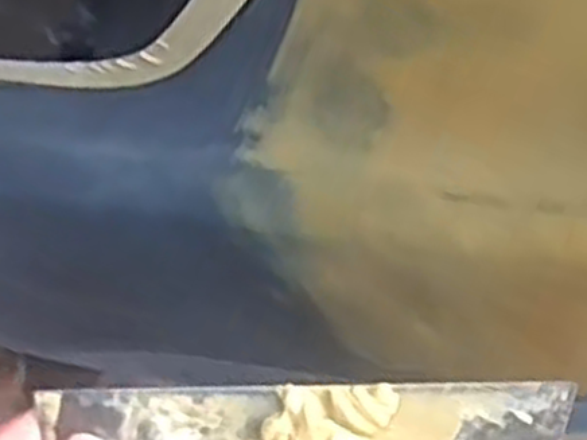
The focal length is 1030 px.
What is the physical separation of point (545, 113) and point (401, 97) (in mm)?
54

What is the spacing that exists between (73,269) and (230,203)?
0.695 ft

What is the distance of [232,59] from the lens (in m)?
0.397

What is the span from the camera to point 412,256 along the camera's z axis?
1.545 ft

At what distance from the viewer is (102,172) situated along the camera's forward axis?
1.574ft

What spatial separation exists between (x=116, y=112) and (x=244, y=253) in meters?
0.088

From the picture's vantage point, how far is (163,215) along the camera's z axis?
487 millimetres

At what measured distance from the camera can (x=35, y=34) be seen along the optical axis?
0.421 meters

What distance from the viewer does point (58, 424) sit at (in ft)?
0.962

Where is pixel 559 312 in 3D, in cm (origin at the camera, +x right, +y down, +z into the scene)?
(12.3, 4.3, 46.2)

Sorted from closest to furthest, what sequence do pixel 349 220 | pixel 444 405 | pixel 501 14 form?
pixel 444 405 < pixel 501 14 < pixel 349 220

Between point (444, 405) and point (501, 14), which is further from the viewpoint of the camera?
point (501, 14)

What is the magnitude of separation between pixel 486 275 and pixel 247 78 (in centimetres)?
14.1

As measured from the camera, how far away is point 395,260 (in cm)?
47.8

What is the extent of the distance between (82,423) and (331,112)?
0.540 feet

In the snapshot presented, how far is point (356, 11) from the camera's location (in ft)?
1.156

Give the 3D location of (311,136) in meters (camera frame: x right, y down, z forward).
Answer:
(0.008, -0.033, 0.420)

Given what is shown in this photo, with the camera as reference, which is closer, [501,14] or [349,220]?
[501,14]

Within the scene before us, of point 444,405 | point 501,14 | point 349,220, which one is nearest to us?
point 444,405

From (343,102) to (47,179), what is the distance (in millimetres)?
171

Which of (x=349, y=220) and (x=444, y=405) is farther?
(x=349, y=220)

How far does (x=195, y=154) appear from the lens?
1.478ft

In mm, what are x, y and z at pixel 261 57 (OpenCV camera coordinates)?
(-10, -59, 389)
